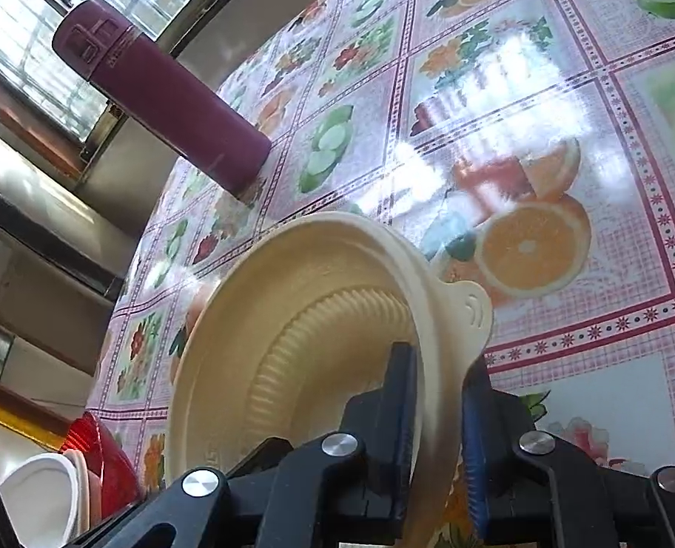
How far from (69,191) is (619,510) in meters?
2.38

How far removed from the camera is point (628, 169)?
13.8 cm

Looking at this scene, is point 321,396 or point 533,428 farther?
point 321,396

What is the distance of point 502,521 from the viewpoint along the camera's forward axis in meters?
0.06

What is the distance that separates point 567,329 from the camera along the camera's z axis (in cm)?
13.1

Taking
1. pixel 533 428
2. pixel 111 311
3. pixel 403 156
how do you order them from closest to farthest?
pixel 533 428 < pixel 403 156 < pixel 111 311

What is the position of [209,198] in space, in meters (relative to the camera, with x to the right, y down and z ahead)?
(-0.135, -0.076, 0.460)

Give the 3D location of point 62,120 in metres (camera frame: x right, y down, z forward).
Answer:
(-1.398, -0.694, 1.863)

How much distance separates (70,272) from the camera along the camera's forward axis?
1.79m

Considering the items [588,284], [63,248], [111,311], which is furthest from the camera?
[111,311]

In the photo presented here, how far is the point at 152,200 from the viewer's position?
198.0 cm

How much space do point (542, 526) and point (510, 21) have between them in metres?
0.27

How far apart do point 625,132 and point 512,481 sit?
14.4cm

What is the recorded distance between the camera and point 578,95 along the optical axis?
0.562ft

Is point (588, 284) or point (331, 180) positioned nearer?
point (588, 284)

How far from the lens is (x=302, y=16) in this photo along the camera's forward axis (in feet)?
1.96

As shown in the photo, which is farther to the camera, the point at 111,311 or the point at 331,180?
the point at 111,311

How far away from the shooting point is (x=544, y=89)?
18.9 cm

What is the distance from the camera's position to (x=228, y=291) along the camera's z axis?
200mm

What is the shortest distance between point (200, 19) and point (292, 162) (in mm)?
1233

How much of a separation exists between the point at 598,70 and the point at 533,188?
0.07 m

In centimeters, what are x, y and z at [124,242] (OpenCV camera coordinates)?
(-99.4, -12.6, 194.7)

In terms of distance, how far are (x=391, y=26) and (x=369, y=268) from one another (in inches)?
11.60
